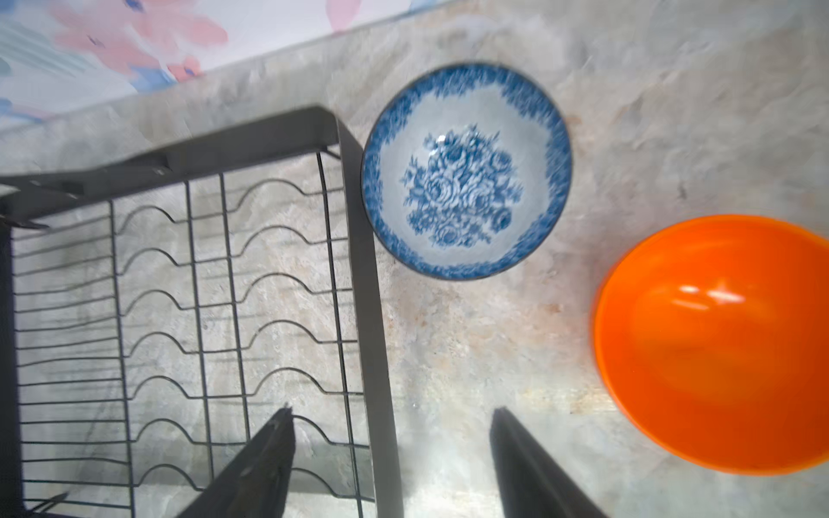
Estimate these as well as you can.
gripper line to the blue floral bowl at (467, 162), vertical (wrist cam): 51 millimetres up
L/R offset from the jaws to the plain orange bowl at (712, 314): 179 millimetres right
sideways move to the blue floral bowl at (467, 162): 58 millimetres right
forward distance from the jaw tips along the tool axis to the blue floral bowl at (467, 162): 159 millimetres
